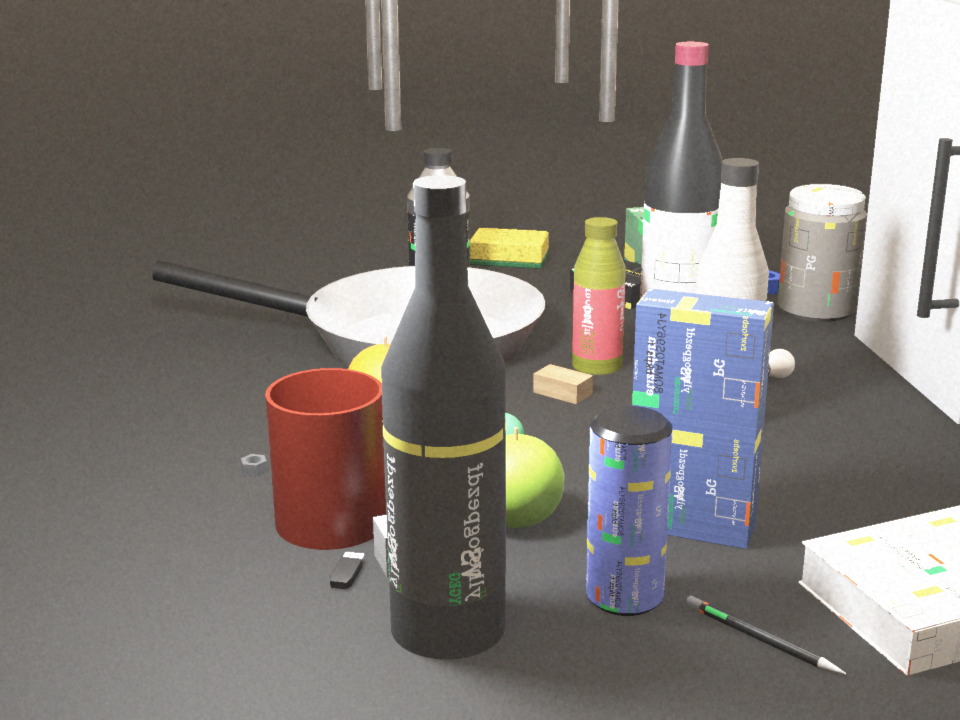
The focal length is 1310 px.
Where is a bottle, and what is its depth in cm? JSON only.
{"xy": [599, 300], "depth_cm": 123.5}
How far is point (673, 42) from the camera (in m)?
3.146
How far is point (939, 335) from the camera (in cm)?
117.0
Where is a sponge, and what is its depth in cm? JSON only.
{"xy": [509, 248], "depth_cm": 156.1}
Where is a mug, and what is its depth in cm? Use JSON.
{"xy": [326, 457], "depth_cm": 93.5}
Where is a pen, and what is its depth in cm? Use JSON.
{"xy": [761, 634], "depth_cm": 84.8}
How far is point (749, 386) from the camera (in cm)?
91.2
